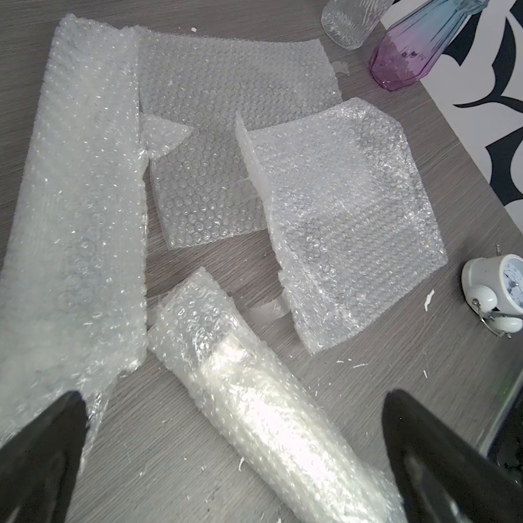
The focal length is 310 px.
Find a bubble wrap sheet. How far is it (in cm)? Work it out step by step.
Location: (246, 392)
Edge pixels: (237, 451), (305, 391)
Size in the image = √((305 - 237)² + (451 - 391)²) = 91 px
Physical size ≈ 6.9 cm
Depth = focal length · physical size / size in the image = 310 · 6.9 / 91 = 23.5 cm
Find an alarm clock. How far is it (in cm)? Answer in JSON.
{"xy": [500, 283], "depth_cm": 39.5}
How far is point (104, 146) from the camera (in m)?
0.236
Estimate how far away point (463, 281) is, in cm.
43.8
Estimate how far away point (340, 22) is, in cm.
51.2
